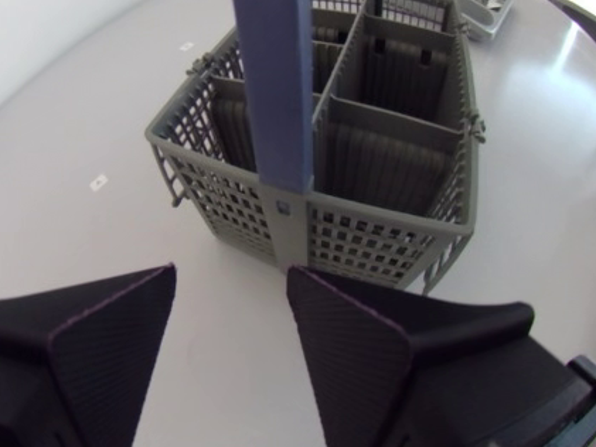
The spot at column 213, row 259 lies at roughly 0.232 m from the camera.
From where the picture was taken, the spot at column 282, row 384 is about 0.192 m away.
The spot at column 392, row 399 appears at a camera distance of 0.053 m.
